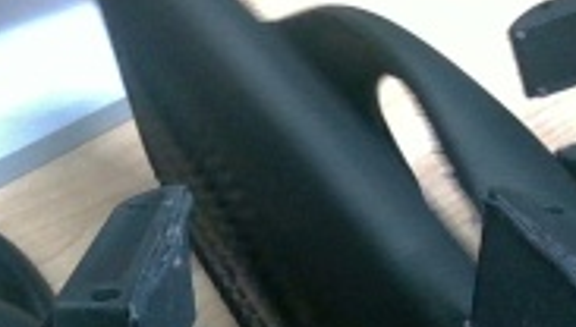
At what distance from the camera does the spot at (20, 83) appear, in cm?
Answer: Its depth is about 27.2 centimeters.
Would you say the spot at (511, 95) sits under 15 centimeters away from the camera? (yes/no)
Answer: No
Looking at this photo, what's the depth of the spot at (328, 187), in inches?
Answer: Approximately 5.0 inches.
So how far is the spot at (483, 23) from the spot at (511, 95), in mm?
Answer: 57 millimeters or so.
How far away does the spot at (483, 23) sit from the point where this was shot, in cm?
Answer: 36.1 centimeters from the camera.
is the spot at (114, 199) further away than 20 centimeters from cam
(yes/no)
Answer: Yes
